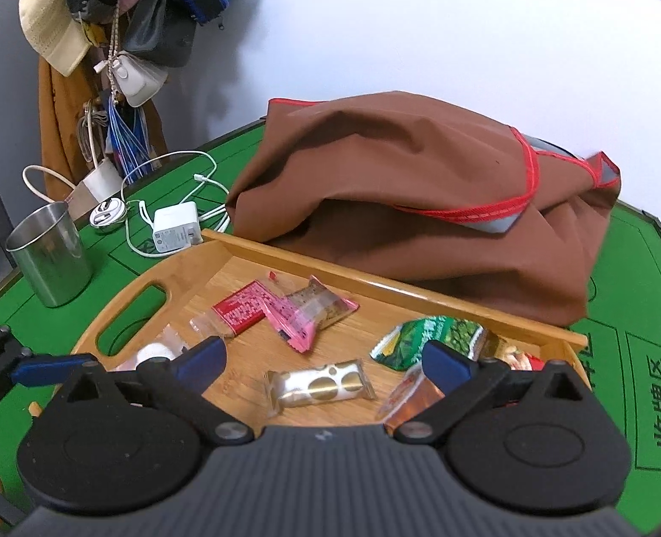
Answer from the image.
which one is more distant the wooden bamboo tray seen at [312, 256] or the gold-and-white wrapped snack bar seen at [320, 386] The wooden bamboo tray.
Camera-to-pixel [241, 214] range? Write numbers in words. Twenty-nine centimetres.
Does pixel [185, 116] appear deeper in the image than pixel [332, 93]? Yes.
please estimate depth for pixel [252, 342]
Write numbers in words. Twenty-three centimetres.
